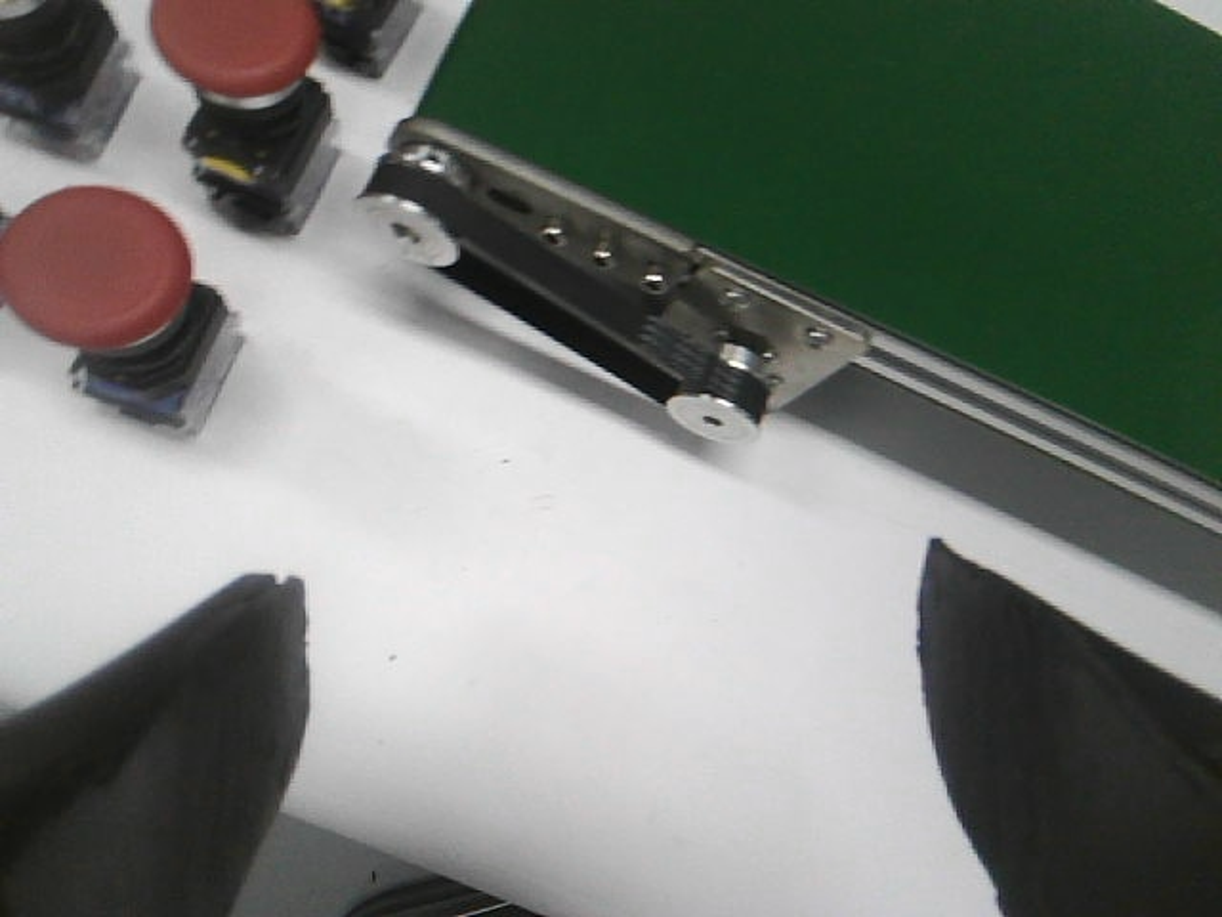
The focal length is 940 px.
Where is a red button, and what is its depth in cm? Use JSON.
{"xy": [96, 266], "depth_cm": 20.8}
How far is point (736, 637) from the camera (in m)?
0.29
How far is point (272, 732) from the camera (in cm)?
10.5
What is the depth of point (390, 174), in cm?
23.2
